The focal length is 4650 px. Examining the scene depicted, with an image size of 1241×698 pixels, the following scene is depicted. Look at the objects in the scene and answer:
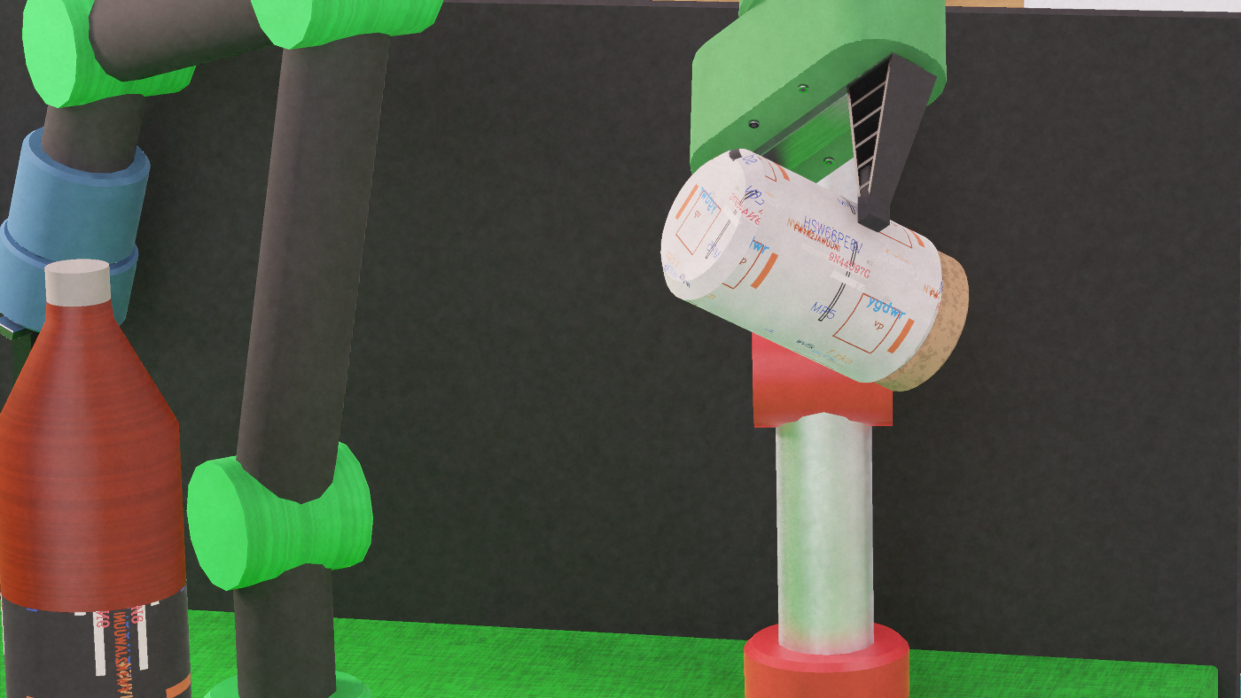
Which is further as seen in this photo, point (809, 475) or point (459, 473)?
point (459, 473)

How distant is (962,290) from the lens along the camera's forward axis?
6.617 feet

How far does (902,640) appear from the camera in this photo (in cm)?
250.2

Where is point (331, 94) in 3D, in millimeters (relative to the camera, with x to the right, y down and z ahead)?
(-141, -124, 2273)

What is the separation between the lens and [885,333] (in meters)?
1.995

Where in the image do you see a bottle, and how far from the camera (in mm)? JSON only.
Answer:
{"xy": [90, 510], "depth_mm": 2162}

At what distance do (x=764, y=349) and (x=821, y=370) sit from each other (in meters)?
0.032

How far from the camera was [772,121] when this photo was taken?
6.741 feet

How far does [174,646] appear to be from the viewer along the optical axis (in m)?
2.203

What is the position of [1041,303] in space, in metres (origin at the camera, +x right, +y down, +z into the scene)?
(0.230, -0.025, 2.534)

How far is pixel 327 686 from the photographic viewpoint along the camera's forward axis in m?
2.425

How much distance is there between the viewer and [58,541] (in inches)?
85.30

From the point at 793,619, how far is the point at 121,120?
46.0 centimetres

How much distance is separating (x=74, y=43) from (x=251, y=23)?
208 millimetres

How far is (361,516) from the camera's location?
240.4 centimetres

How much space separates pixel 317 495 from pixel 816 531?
0.270m
